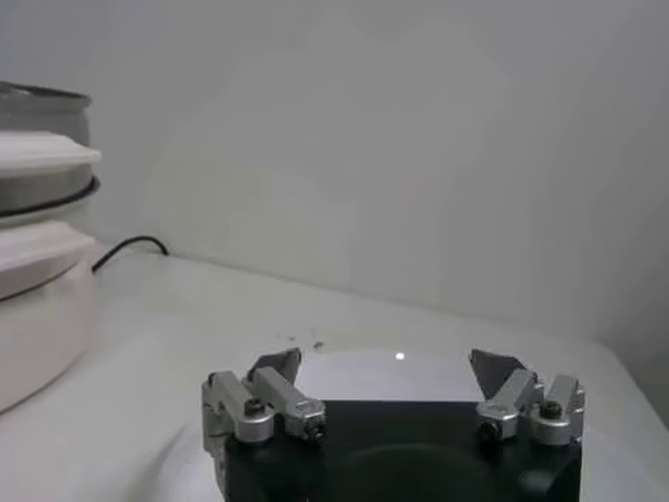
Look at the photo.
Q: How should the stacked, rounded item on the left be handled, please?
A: It would be best to keep it upright and lift its layers one at a time, so the stack doesn't topple.
Q: Estimate the depth separation of the spot at (33, 71) relative to the spot at (469, 415). Give it in centimeters. Round it. Digits only.
A: 50
Q: Give me the depth of the spot at (75, 176). Give it in centimeters. Round it. Digits only.
A: 34
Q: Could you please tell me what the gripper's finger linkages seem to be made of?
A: They seem to be made of silvery metal.
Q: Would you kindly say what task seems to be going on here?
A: The gripper is open and holding nothing that can be seen, so the exact task isn't clear from this photo.
Q: Which is at a greater distance from the camera, the plate near (375, 366) or the spot at (6, 59)?
A: spot at (6, 59)
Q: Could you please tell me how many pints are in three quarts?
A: Six pints
Q: Would the spot at (329, 212) be more than 31 centimetres from the camera in this shot? (Y/N)
A: Y
